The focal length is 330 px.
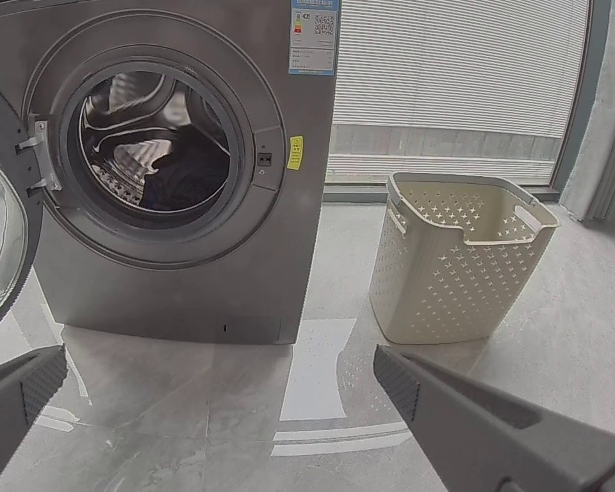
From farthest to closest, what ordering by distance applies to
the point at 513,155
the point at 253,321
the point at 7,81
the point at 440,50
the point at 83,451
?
the point at 513,155 > the point at 440,50 > the point at 253,321 > the point at 83,451 > the point at 7,81

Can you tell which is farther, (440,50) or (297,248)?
(440,50)

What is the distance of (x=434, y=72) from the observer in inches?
45.50

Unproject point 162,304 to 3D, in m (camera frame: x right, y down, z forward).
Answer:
(-0.296, 0.132, 0.657)

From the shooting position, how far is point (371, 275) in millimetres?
1051

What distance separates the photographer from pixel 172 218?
0.590 meters

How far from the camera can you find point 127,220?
555 millimetres

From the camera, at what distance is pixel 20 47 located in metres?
0.314

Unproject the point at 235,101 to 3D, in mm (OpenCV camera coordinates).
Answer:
(-99, -211, 448)

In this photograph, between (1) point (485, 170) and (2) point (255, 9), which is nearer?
(2) point (255, 9)

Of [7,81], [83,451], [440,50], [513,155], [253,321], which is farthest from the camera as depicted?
[513,155]

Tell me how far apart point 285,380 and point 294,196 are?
41.5 cm

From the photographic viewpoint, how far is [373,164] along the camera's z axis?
1.350m

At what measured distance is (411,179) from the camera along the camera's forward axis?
84.6 centimetres

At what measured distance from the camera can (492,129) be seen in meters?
1.359

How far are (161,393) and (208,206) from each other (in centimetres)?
40.6

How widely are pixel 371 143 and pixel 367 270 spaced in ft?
1.711

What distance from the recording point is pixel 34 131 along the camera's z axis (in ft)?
1.318

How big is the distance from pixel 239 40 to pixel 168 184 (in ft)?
1.005

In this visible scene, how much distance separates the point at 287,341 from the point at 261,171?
42.7 cm

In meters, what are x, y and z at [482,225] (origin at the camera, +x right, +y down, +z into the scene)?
(0.503, -0.044, 0.944)

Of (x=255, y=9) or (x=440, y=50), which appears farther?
(x=440, y=50)

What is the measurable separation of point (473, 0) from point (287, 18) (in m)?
1.083
